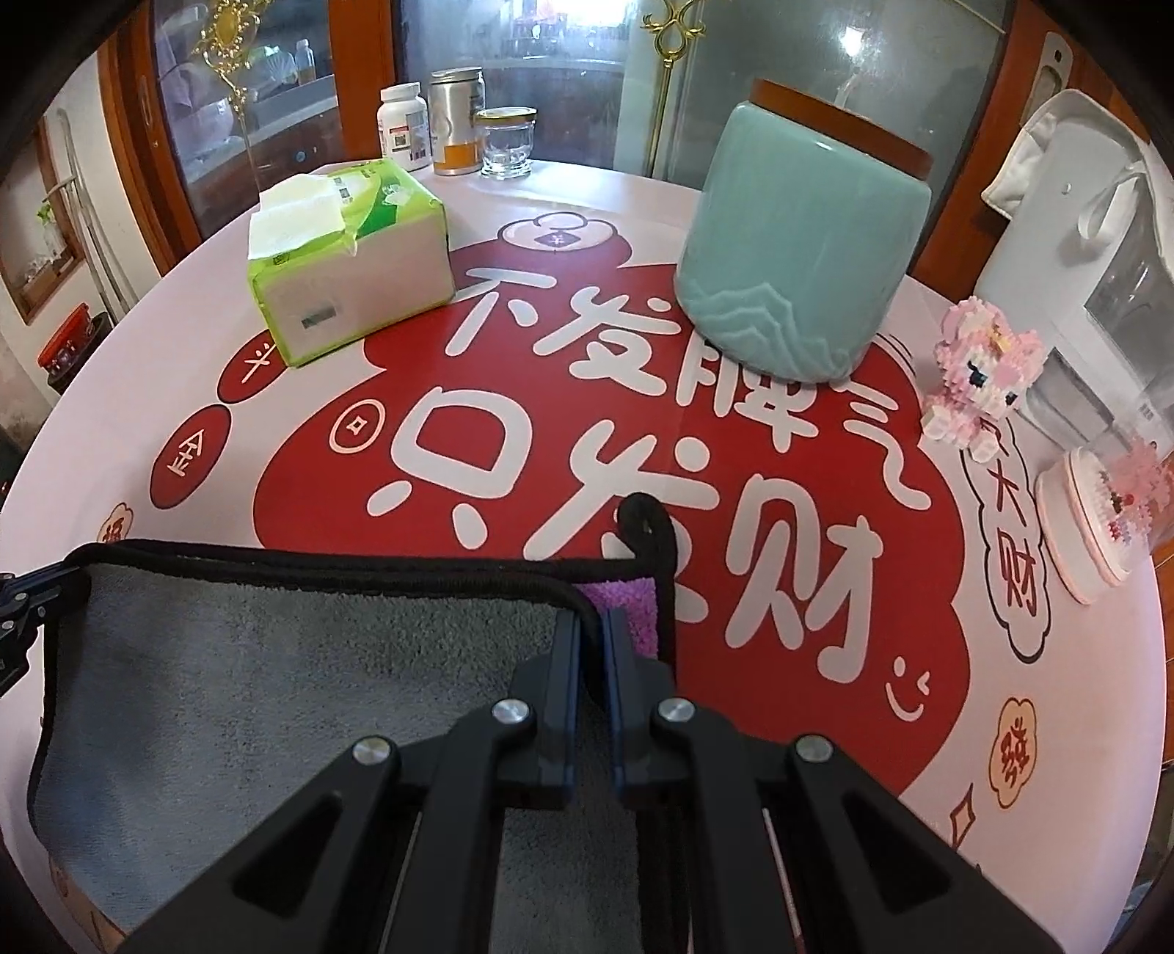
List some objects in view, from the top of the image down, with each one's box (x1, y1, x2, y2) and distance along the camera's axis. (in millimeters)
- light blue ceramic jar: [675, 81, 930, 382], 135 mm
- small glass jar: [476, 107, 536, 180], 287 mm
- green tissue pack: [247, 159, 454, 366], 158 mm

